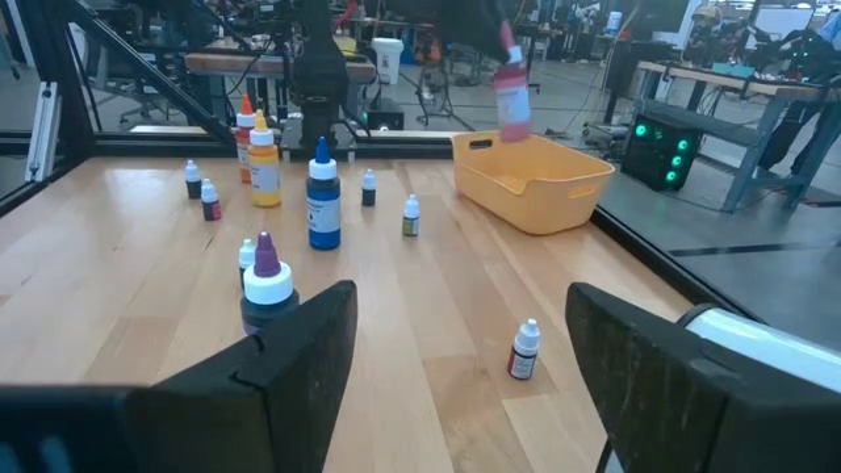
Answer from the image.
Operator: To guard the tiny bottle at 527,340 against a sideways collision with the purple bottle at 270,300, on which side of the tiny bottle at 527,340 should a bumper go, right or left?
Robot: left
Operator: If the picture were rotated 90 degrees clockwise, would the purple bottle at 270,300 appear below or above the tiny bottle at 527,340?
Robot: above
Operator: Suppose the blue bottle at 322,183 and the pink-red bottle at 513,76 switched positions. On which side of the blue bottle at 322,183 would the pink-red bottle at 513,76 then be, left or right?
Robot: left
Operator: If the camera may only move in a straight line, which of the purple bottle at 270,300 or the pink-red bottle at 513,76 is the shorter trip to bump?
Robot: the purple bottle
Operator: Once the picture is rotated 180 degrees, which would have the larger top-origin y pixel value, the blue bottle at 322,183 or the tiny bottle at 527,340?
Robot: the blue bottle
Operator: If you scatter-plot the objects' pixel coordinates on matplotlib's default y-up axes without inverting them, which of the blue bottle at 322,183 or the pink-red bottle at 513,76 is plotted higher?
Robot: the blue bottle
